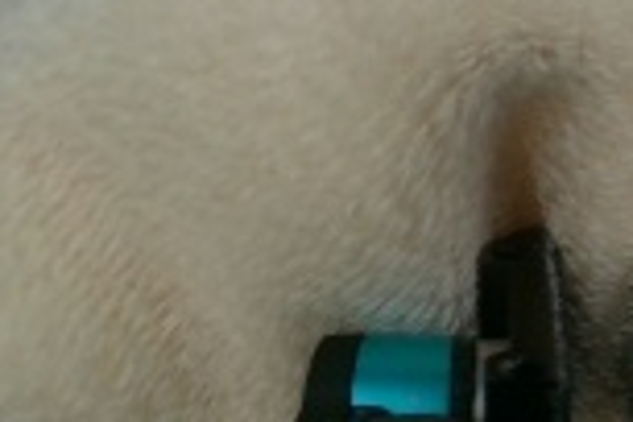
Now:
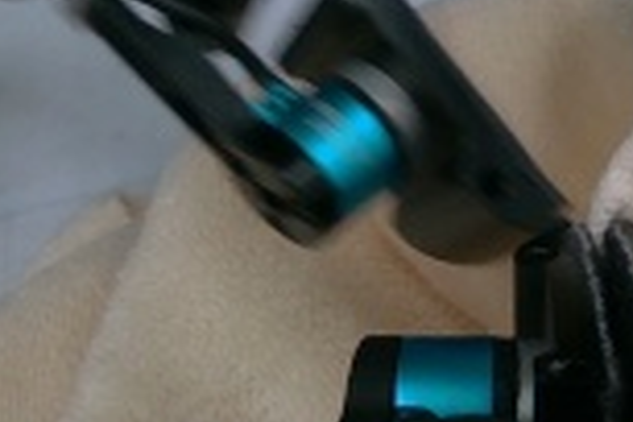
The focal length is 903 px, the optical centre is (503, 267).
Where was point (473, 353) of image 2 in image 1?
on the gripper
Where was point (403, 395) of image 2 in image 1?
on the gripper
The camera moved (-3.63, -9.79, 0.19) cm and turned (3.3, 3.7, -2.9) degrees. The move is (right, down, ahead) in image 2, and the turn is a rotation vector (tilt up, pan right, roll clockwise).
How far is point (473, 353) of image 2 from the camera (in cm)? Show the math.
In image 1: it moves with the camera, so can't triangulate
Depth ≈ 8.7 cm
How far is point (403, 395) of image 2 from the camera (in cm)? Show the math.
In image 1: it moves with the camera, so can't triangulate
Depth ≈ 8.4 cm
